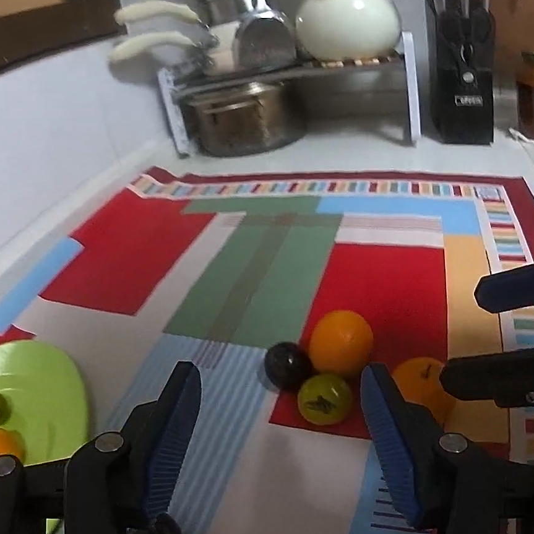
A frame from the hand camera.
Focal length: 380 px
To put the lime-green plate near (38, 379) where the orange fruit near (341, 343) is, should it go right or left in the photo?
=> Right
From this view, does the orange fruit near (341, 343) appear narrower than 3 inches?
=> Yes
